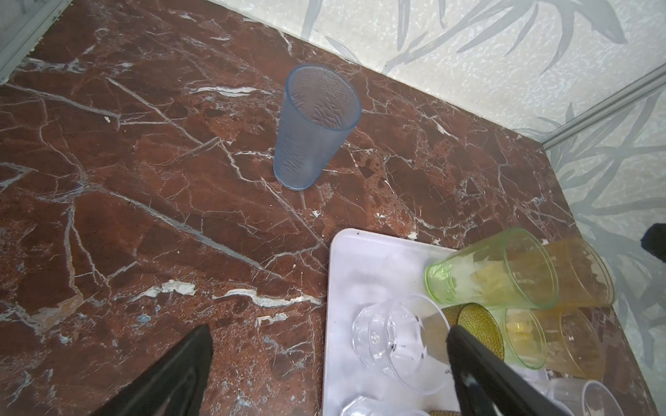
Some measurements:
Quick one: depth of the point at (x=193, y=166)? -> 0.303 metres
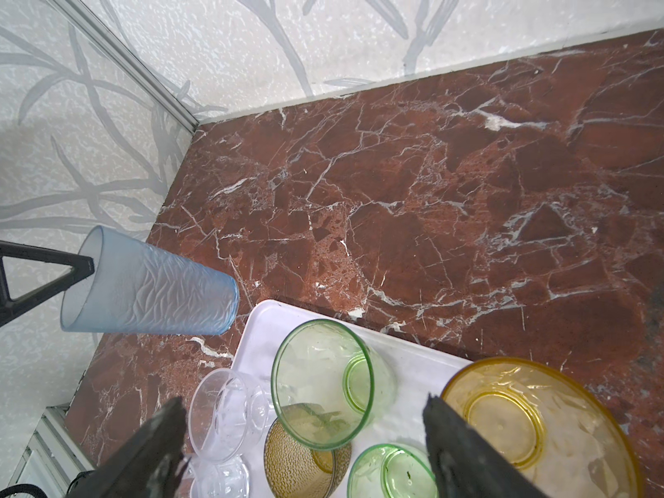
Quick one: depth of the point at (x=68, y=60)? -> 0.526 metres
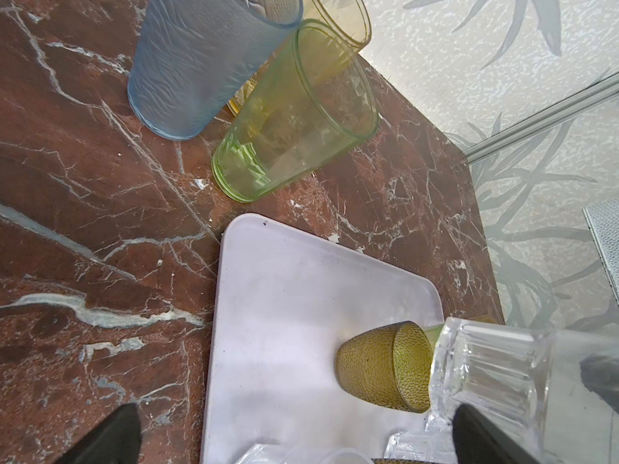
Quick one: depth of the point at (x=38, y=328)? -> 0.174 metres
